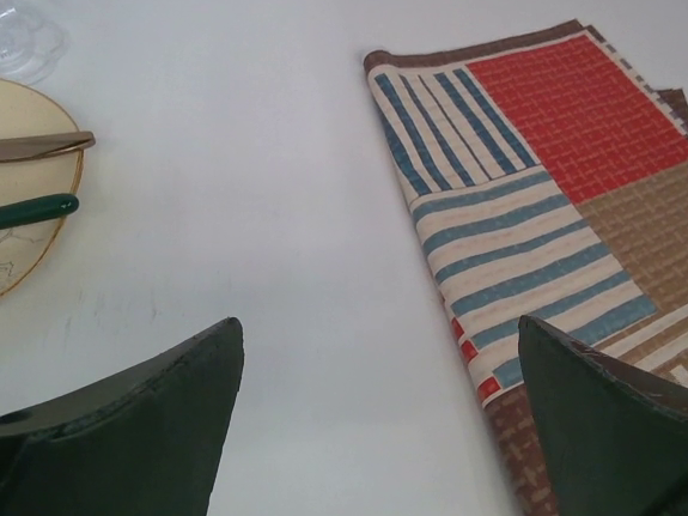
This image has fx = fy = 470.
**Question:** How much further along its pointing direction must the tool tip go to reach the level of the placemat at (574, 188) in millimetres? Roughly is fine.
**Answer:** 217 mm

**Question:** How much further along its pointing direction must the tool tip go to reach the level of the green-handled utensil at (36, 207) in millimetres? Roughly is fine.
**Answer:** 122 mm

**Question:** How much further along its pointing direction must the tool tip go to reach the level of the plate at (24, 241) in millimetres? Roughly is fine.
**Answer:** 114 mm

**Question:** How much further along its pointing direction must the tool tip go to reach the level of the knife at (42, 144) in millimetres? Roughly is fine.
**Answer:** 178 mm

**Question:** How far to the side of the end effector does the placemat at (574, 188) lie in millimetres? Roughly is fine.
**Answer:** 159 mm to the right

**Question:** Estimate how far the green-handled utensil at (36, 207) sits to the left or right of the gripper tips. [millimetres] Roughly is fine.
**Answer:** 202 mm to the left

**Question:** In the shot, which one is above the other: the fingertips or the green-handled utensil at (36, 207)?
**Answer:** the green-handled utensil at (36, 207)

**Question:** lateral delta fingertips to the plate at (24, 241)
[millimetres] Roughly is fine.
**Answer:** 218 mm to the left

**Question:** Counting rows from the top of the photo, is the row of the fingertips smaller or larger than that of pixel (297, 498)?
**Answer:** smaller

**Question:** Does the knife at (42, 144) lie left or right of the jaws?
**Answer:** left

